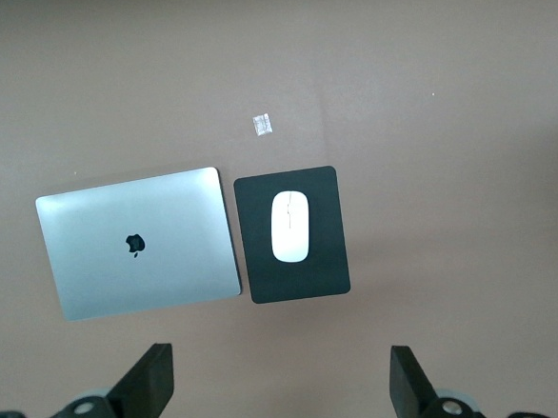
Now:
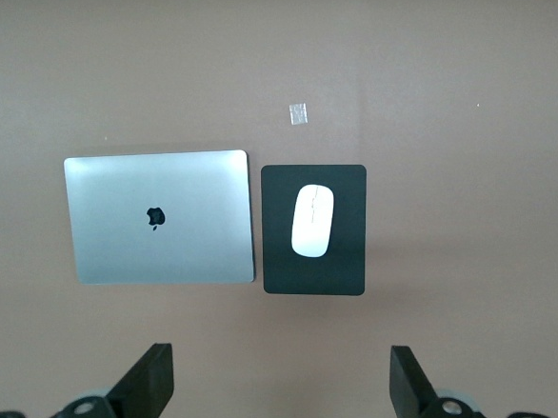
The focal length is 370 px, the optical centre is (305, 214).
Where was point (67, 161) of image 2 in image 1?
[38, 200]
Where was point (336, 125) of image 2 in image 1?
[301, 130]
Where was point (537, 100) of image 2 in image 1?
[488, 82]
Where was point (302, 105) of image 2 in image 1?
[264, 115]
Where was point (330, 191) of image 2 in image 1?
[304, 196]
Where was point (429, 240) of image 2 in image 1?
[406, 230]
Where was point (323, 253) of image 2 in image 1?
[305, 257]
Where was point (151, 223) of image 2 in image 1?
[132, 250]
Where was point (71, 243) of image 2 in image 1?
[54, 282]
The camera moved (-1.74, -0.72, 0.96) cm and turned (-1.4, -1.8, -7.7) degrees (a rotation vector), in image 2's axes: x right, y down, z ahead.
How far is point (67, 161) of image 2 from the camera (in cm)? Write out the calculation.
Same point in image 1: (38, 200)
Lens distortion: small
With the camera's turn undone = (38, 200) rotated by (1.4, 1.8, 7.7) degrees = (59, 157)
Shift in x = 59 - 67 = -8 px, too small to triangulate
Depth by eye: about 59.6 cm
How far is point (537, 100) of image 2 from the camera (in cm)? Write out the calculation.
Same point in image 1: (488, 82)
Lens distortion: small
With the camera's turn undone = (488, 82) rotated by (1.4, 1.8, 7.7) degrees = (521, 97)
Shift in x = 521 - 537 = -16 px
Pixels from centre = 521 - 305 = 216 px
Depth = (focal length * move right - pixels from centre * move ahead) / shift = (370 * (-1.74) - 216 * 0.96) / (-16) = (-643.8 - 207.36) / (-16) = -851.16 / (-16) = 53.2 cm
